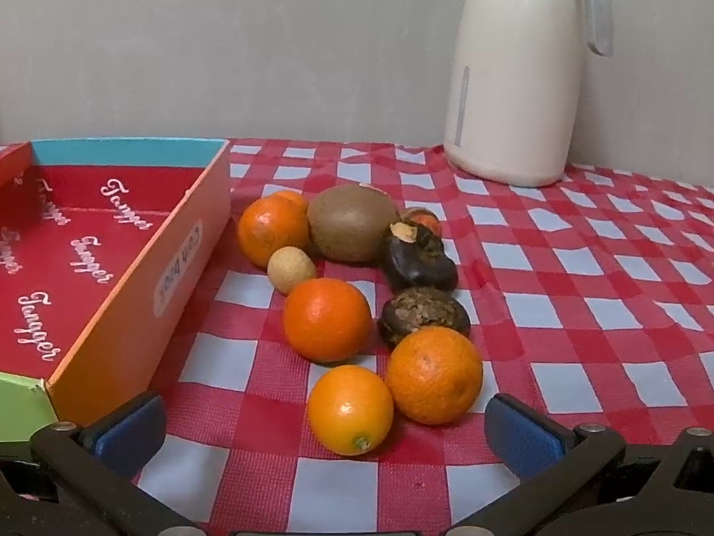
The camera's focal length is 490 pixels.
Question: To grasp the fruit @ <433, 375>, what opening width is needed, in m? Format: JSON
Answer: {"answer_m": 0.036}

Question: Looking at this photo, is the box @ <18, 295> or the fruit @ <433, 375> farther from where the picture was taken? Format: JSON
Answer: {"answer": "box"}

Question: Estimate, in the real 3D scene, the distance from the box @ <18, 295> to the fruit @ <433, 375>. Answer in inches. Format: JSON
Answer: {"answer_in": 9.2}

